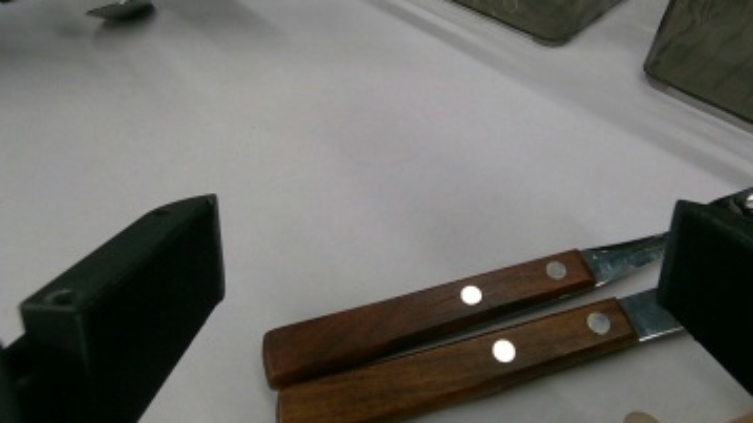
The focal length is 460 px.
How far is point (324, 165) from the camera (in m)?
0.184
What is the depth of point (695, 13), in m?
0.169
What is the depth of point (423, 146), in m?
0.185
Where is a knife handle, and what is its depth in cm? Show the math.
Position in the image: (314, 348)
Opposite edges: (264, 362), (587, 269)
Span in the image = sqrt((587 - 264)**2 + (362 - 269)**2) = 336 px
Real span ~ 9.6 cm
Distance = focal length * real span / span in the image = 460 * 9.6 / 336 = 13.1 cm
